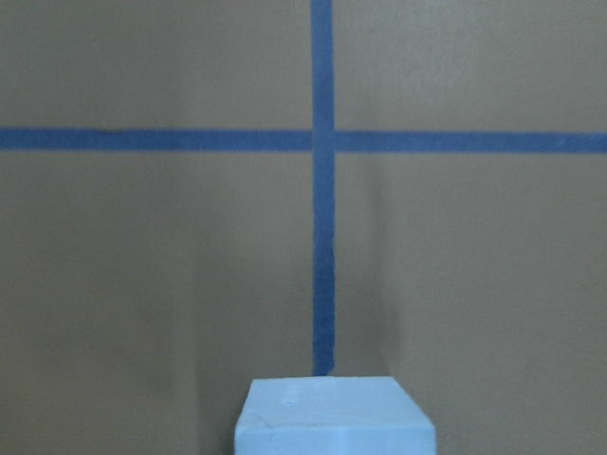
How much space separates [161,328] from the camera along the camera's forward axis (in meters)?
0.189

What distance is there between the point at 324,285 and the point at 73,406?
119mm

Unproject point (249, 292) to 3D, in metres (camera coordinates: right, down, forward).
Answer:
(-0.023, 0.027, 0.191)

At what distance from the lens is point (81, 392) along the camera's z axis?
18.7 cm

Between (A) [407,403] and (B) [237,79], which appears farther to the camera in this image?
(B) [237,79]

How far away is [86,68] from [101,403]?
145 mm

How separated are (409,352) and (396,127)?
99 millimetres

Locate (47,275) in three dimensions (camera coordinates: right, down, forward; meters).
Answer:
(-0.110, 0.020, 0.189)

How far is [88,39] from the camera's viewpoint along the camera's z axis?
0.634 feet

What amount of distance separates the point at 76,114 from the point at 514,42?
0.198 m

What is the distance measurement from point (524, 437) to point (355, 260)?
107 mm

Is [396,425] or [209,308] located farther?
[209,308]

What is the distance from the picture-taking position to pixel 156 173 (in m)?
0.192

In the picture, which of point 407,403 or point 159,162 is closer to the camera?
point 407,403

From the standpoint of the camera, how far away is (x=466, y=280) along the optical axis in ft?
0.636

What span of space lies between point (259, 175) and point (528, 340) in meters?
0.139

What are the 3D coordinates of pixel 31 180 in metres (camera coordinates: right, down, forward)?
(-0.118, -0.021, 0.190)

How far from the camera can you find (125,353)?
18.8 centimetres

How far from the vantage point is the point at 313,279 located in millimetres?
192

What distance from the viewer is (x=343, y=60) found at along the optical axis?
19.6cm

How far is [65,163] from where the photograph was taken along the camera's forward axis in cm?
19.1
